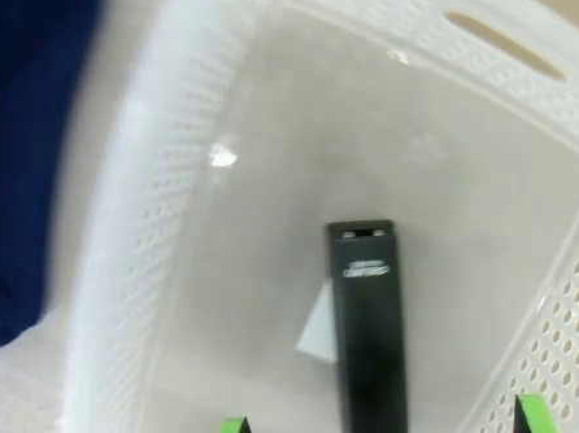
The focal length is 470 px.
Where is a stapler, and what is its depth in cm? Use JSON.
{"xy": [370, 348], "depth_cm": 19.8}
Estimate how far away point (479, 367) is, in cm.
25.6
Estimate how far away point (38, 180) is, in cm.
19.4
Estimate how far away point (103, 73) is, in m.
0.194
